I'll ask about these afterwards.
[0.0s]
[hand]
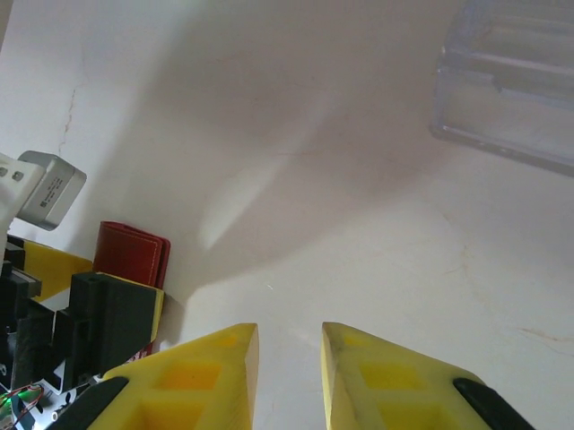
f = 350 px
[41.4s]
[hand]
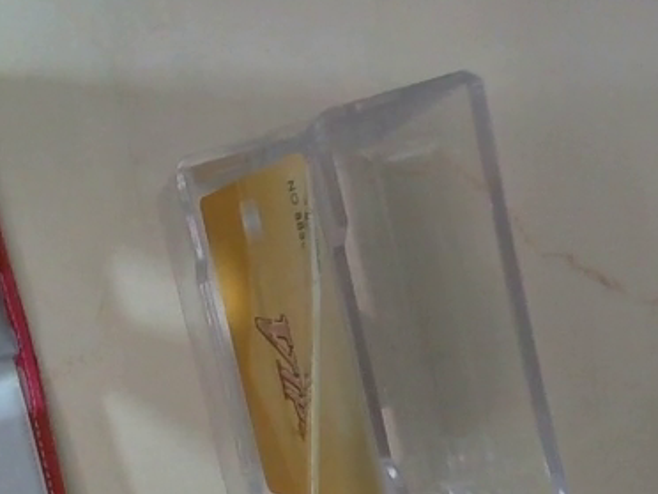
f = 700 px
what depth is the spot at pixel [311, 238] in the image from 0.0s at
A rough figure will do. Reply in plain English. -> Roughly 220 millimetres from the viewpoint.
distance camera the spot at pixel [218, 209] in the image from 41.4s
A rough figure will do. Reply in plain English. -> It's 180 millimetres away.
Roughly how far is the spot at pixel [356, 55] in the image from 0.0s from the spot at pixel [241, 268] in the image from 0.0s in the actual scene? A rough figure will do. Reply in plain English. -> roughly 156 millimetres
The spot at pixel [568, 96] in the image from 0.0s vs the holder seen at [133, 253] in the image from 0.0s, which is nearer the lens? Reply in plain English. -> The spot at pixel [568, 96] in the image from 0.0s is nearer the lens.
